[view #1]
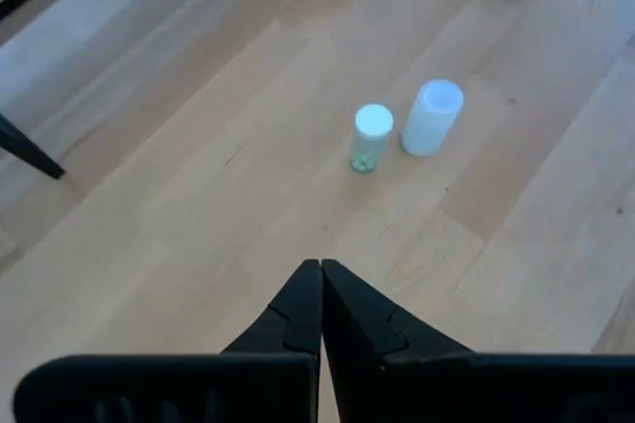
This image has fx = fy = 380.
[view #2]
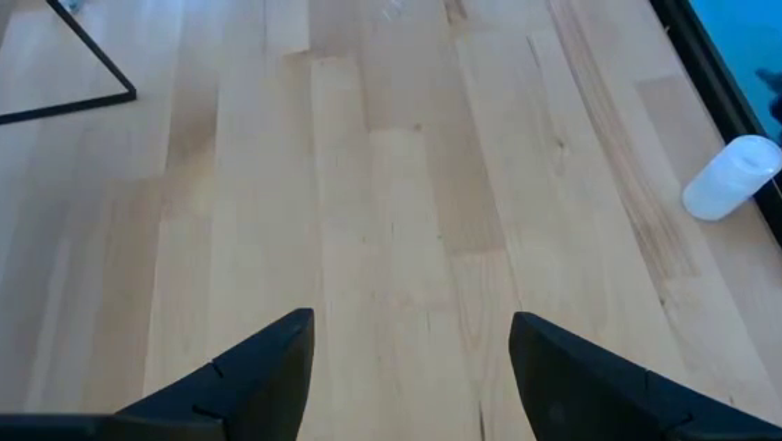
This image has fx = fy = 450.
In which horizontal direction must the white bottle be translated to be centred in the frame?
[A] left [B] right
A
